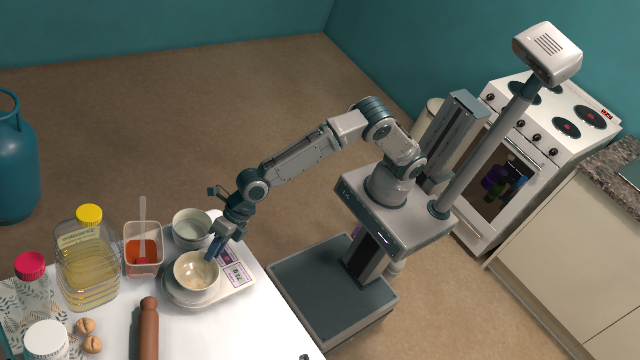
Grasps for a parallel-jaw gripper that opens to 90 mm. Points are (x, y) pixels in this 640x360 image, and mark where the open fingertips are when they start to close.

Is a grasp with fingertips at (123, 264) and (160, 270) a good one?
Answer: Yes

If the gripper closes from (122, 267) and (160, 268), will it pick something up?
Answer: Yes

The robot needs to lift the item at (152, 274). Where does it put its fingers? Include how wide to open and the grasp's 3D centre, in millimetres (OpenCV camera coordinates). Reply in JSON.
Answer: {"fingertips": [[122, 268], [160, 267]], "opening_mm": 90, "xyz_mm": [-446, 221, 1265]}

